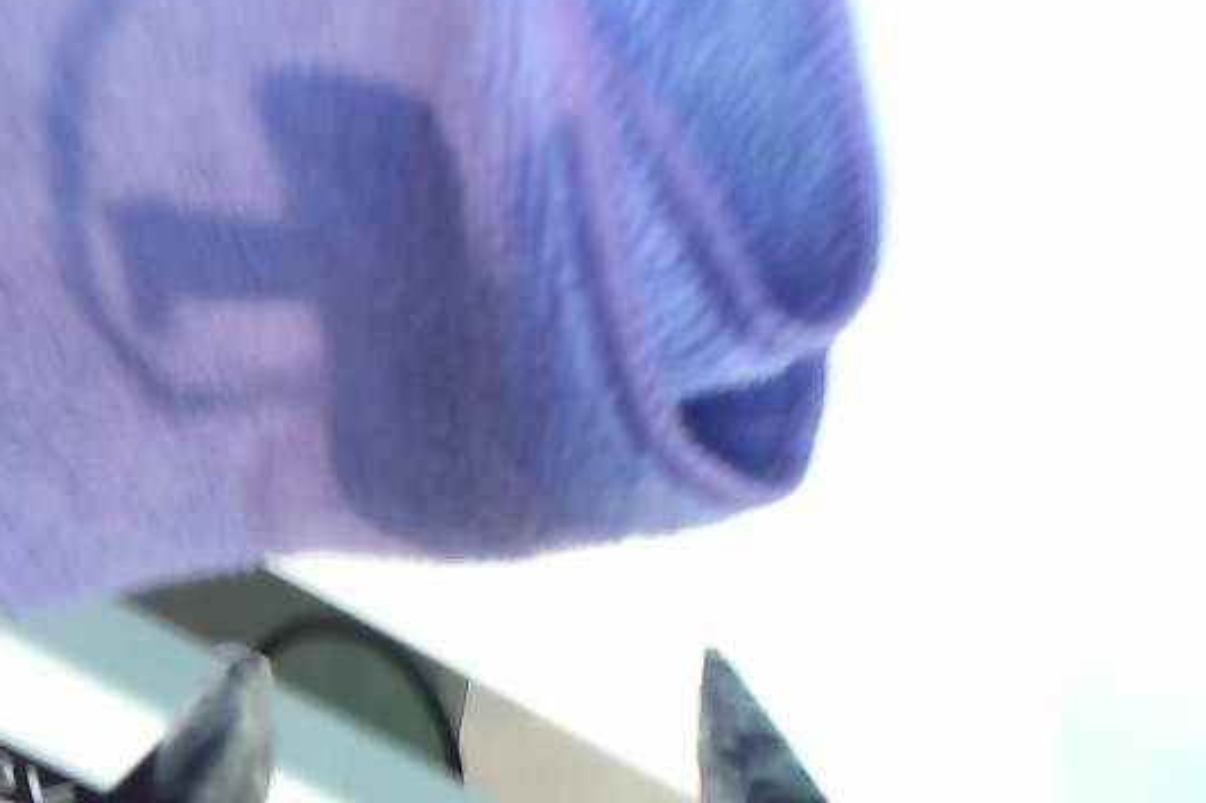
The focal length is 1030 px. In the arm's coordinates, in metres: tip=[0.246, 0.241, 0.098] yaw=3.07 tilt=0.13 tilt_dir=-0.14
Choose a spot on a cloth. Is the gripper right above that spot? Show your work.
Cloth: pixel (363, 163)
Spot straight below the gripper: (547, 447)
Gap right in the image ~ -0.023 m
Gap up in the image ~ 0.029 m
Image right, in the arm's axes = (cos(yaw), sin(yaw)) = (cos(3.07), sin(3.07)) = (-0.997, 0.072)
Image up, in the arm's axes = (-sin(yaw), cos(yaw)) = (-0.072, -0.997)
Move = gap right * image right + gap up * image up = -0.023 * (-0.997, 0.072) + 0.029 * (-0.072, -0.997) = (0.021, -0.031) m
Goal = tip + move = (0.246, 0.241) + (0.021, -0.031) = (0.267, 0.210) m
Distance to move = sqrt(0.021**2 + (-0.031)**2) = 0.037 m
Lined up (within 0.02 m)? 0.037 >= 0.02, so no
